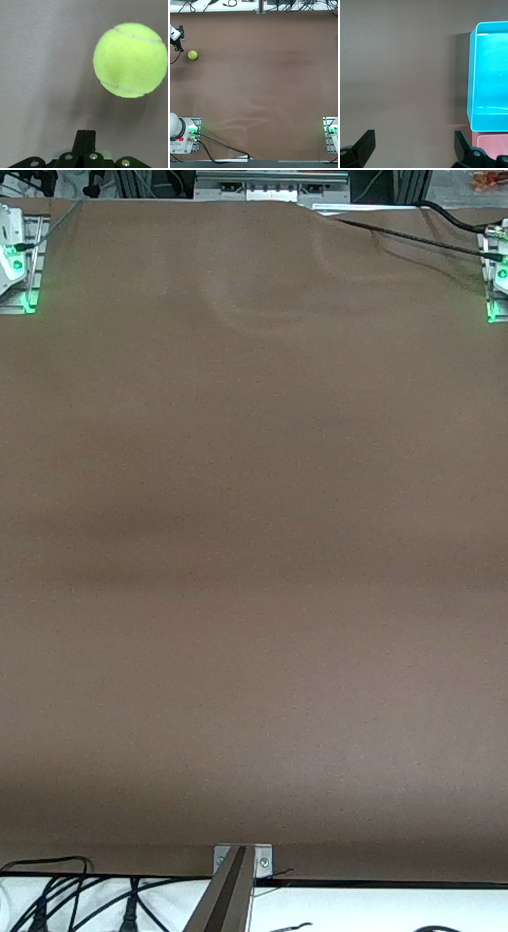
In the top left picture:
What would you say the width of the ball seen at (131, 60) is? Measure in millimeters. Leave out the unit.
64
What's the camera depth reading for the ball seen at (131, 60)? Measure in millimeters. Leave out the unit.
159
